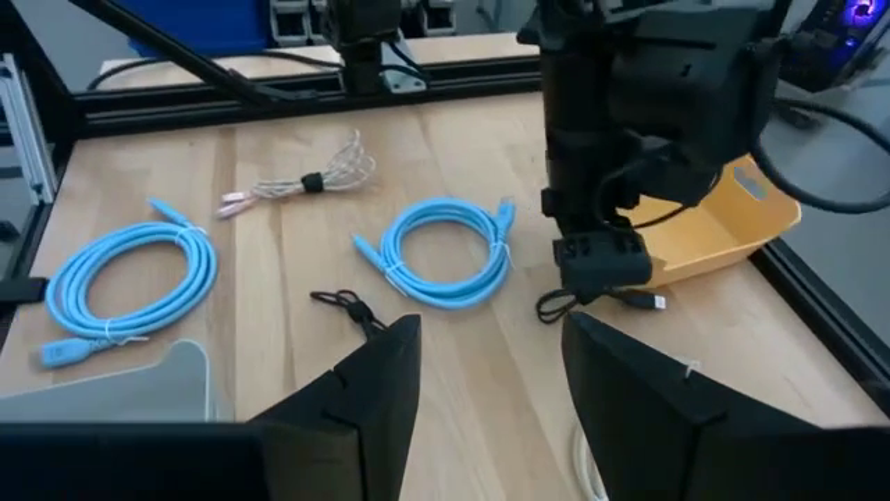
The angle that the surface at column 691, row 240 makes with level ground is 1 degree.
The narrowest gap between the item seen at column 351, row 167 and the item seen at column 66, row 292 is 3 cm.
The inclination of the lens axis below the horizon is 51 degrees.
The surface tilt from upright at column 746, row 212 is 12 degrees.
